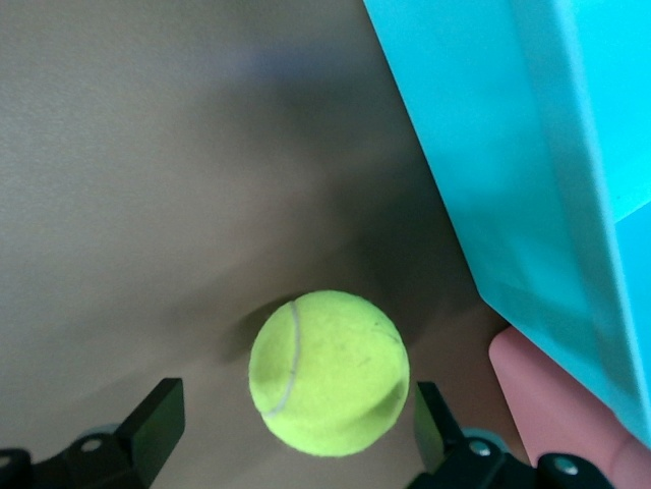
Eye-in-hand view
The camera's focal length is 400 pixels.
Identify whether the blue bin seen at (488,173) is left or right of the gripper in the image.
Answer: Right.
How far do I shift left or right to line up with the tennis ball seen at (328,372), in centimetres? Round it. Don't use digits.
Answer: One centimetre to the right.
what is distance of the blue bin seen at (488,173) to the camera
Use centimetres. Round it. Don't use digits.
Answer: Thirteen centimetres.
